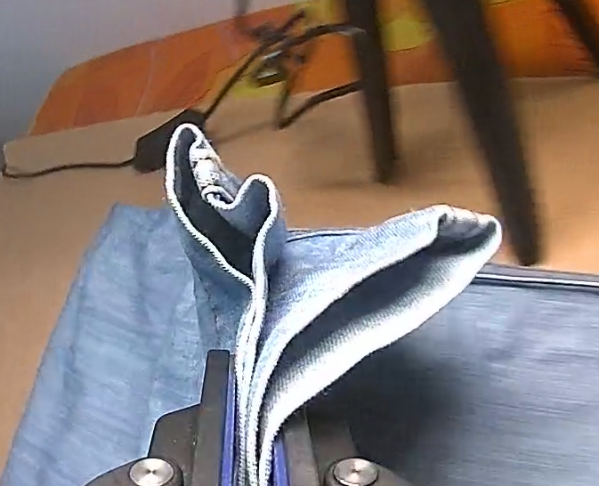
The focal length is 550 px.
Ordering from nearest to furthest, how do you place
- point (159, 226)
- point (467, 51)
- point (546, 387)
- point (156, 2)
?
point (467, 51), point (546, 387), point (159, 226), point (156, 2)

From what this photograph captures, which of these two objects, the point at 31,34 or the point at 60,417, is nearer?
the point at 60,417

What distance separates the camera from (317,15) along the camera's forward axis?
12.54 inches

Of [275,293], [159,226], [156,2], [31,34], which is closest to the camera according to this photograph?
[275,293]

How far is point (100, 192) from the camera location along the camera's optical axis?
353mm

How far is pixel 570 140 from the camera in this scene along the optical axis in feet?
0.675

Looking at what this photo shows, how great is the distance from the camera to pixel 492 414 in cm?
17.9

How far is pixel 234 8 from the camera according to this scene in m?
0.361

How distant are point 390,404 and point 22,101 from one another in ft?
1.971

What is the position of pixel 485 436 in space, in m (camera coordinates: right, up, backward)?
(0.066, -0.067, -0.177)

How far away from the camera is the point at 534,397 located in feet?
0.571

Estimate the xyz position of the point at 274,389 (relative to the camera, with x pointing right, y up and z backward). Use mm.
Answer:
(-4, -28, -103)

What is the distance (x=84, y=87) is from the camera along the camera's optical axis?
0.449 meters

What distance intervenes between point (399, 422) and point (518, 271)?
7.1cm

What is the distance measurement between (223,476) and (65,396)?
234mm

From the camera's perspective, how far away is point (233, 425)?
95mm

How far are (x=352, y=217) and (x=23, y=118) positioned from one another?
587 mm

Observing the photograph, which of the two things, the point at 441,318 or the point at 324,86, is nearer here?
the point at 441,318

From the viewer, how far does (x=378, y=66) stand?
0.181m

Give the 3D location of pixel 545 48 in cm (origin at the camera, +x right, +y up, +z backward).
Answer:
(11.7, 8.8, -22.8)

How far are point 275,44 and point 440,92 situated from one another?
125 millimetres

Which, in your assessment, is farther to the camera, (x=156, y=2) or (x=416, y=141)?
(x=156, y=2)

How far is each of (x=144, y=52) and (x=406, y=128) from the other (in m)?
0.263
